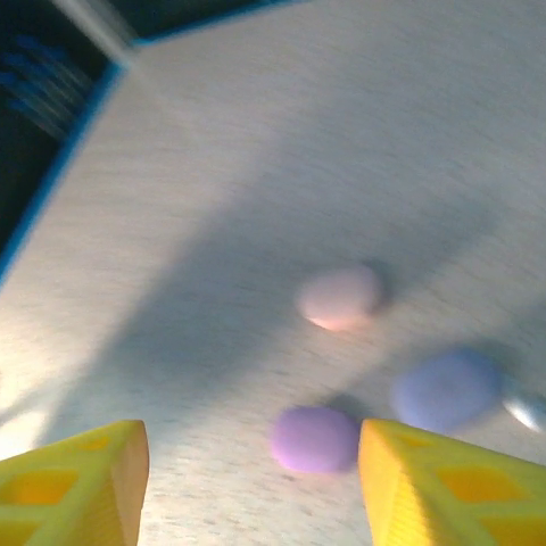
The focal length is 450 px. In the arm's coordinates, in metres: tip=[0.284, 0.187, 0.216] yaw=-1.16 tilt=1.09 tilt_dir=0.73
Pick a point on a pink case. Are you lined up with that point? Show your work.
Pink case: pixel (339, 298)
Going straight down, the gripper lands at: (450, 504)
Error right in the picture ≈ -0.041 m
Error up in the picture ≈ 0.130 m
Picture right, in the arm's axes = (cos(yaw), sin(yaw)) = (cos(-1.16), sin(-1.16)) = (0.399, -0.917)
Picture up, in the arm's axes = (-sin(yaw), cos(yaw)) = (0.917, 0.399)
Move = error right × picture right + error up × picture up = -0.041 × (0.399, -0.917) + 0.130 × (0.917, 0.399) = (0.103, 0.089) m
New position = tip + move = (0.284, 0.187) + (0.103, 0.089) = (0.387, 0.276) m
Distance to move = √(0.103² + 0.089²) = 0.136 m
Lined up (within 0.02 m)? 0.136 ≥ 0.02, so no
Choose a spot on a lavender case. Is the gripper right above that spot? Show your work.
Lavender case: pixel (446, 389)
Going straight down, the gripper lands at: (450, 504)
Error right in the picture ≈ 0.015 m
Error up in the picture ≈ 0.056 m
Picture right, in the arm's axes = (cos(yaw), sin(yaw)) = (cos(-1.16), sin(-1.16)) = (0.399, -0.917)
Picture up, in the arm's axes = (-sin(yaw), cos(yaw)) = (0.917, 0.399)
Move = error right × picture right + error up × picture up = 0.015 × (0.399, -0.917) + 0.056 × (0.917, 0.399) = (0.057, 0.009) m
New position = tip + move = (0.284, 0.187) + (0.057, 0.009) = (0.341, 0.196) m
Distance to move = √(0.057² + 0.009²) = 0.058 m
Lined up (within 0.02 m)? 0.058 ≥ 0.02, so no
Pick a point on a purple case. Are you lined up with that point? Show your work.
Purple case: pixel (316, 439)
Going straight down, the gripper lands at: (450, 504)
Error right in the picture ≈ -0.066 m
Error up in the picture ≈ 0.038 m
Picture right, in the arm's axes = (cos(yaw), sin(yaw)) = (cos(-1.16), sin(-1.16)) = (0.399, -0.917)
Picture up, in the arm's axes = (-sin(yaw), cos(yaw)) = (0.917, 0.399)
Move = error right × picture right + error up × picture up = -0.066 × (0.399, -0.917) + 0.038 × (0.917, 0.399) = (0.009, 0.076) m
New position = tip + move = (0.284, 0.187) + (0.009, 0.076) = (0.293, 0.263) m
Distance to move = √(0.009² + 0.076²) = 0.077 m
Lined up (within 0.02 m)? 0.077 ≥ 0.02, so no
